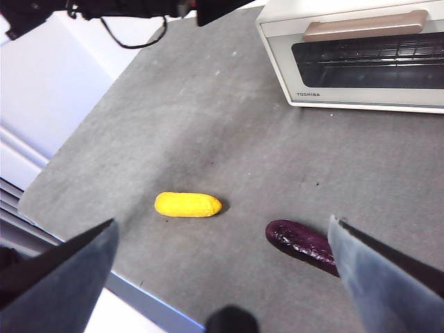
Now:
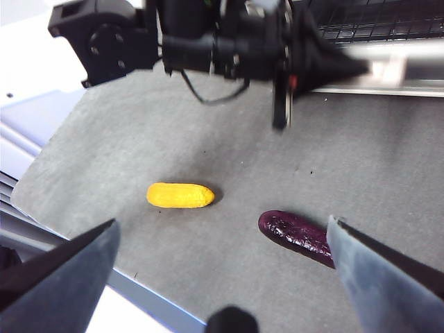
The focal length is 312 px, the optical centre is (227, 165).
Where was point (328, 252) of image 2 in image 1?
[333, 259]
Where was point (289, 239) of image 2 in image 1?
[296, 248]
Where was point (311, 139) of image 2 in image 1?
[317, 152]
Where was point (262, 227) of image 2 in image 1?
[269, 236]
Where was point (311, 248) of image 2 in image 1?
[317, 256]
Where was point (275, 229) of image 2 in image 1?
[282, 238]
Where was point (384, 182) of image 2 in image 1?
[389, 195]
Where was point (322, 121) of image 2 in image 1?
[328, 135]
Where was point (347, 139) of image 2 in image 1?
[353, 152]
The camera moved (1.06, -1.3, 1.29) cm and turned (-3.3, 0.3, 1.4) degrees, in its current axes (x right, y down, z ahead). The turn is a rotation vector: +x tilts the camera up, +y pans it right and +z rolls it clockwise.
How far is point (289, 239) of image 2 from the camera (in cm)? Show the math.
Same point in image 1: (296, 248)
Lens distortion: small
Corrected for the turn = (296, 248) rotated by (3.3, -0.3, -1.4) degrees = (295, 227)
Parallax in y = 227 − 239 = -12 px
Pixels from centre = 227 − 165 = 62 px
Depth = (focal length × move down − pixels from centre × move ahead) / parallax = (312 × (-1.3) − 62 × 1.29) / (-12) = (-405.6 − 79.98) / (-12) = -485.58 / (-12) = 40.5 cm
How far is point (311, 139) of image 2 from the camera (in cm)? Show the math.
Same point in image 1: (317, 152)
Lens distortion: small
Corrected for the turn = (317, 152) rotated by (3.3, -0.3, -1.4) degrees = (315, 132)
Parallax in y = 132 − 139 = -7 px, too small to triangulate
Estimated depth ≈ 50.3 cm
